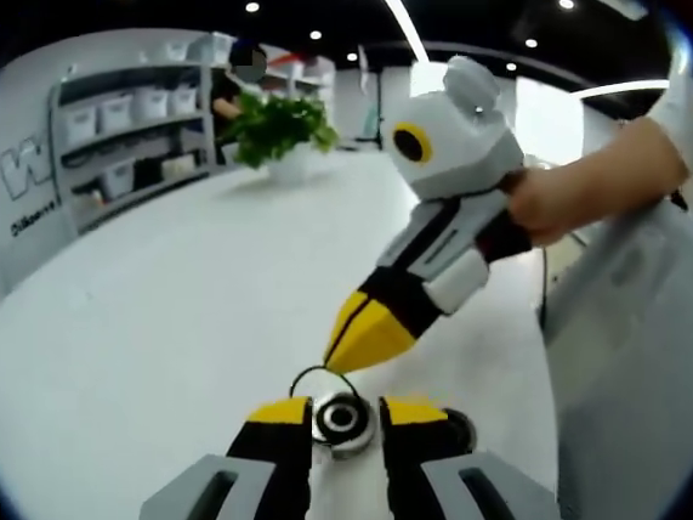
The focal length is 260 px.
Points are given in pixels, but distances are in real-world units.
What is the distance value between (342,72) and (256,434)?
18.492ft

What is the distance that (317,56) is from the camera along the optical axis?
340.7cm

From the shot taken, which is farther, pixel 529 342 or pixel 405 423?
pixel 529 342

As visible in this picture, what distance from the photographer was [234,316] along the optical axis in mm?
240

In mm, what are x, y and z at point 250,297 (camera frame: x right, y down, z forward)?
(-106, 40, 268)

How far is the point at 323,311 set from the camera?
0.247 m

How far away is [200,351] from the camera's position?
195 millimetres

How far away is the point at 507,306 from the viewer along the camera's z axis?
24.5 centimetres

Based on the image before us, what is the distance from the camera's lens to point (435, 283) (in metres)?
0.112

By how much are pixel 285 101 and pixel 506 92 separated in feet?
16.356

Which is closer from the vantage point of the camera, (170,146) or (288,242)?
(288,242)

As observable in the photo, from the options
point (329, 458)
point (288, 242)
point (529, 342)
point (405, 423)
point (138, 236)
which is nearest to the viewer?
point (405, 423)

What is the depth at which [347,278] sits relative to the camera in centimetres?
29.7

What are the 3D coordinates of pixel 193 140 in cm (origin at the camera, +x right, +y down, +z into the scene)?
(-164.5, -133.6, 223.4)

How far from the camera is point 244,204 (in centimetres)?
59.2

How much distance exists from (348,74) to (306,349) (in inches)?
215.99

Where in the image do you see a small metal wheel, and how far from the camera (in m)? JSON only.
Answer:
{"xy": [342, 419], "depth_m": 0.130}

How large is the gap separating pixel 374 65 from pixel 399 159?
5618 mm
